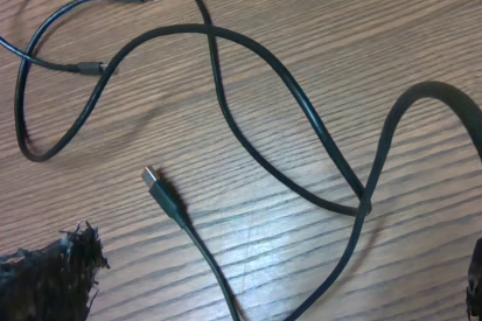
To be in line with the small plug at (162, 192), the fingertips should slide 8.9 centimeters left.
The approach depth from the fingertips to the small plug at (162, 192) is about 14.7 centimeters.
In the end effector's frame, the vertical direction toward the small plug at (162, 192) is down.
